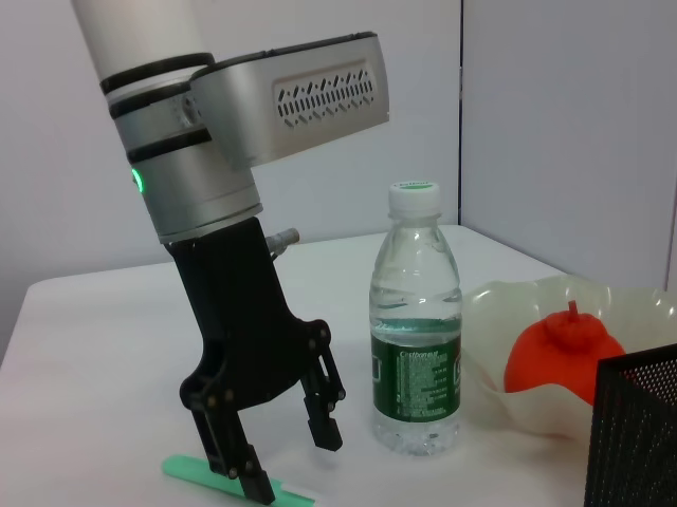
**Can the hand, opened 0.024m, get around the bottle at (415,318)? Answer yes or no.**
no

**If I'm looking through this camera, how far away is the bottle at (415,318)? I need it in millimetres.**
393mm

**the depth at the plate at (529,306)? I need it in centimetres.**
55.6cm

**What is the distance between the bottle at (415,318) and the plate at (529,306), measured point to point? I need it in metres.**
0.201m

